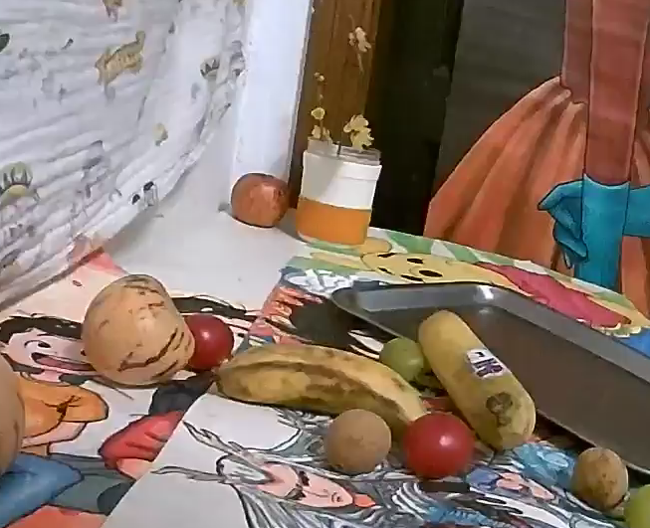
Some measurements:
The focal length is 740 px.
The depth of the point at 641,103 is 100.5 cm.
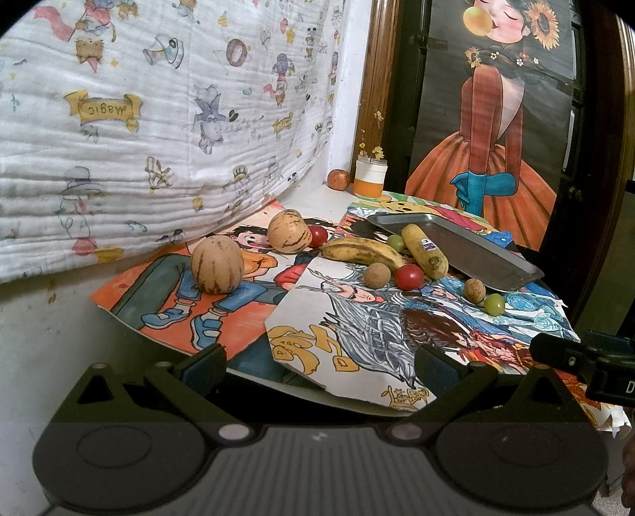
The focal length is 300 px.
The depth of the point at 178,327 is 20.5 cm.
